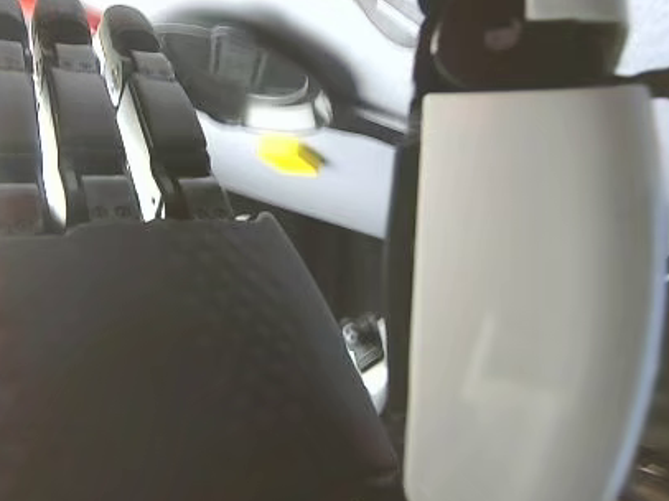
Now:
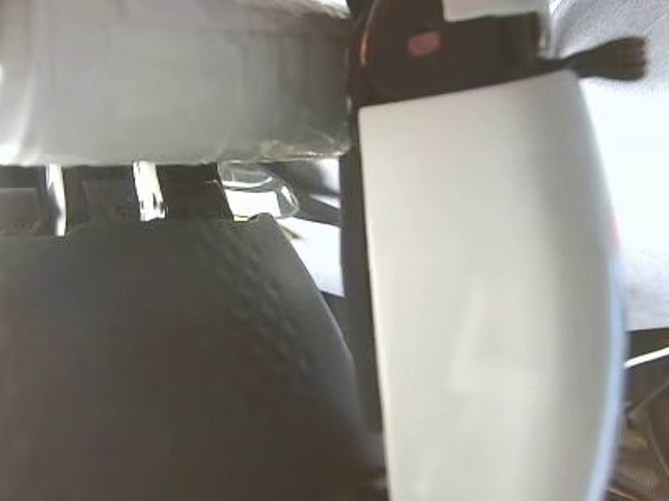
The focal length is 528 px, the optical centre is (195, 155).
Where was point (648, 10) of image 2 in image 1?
out of view
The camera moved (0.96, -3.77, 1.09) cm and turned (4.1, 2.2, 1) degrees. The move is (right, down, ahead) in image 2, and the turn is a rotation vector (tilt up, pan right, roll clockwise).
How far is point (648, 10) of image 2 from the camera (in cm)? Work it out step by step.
In image 1: out of view, so can't triangulate
Depth: about 14.9 cm
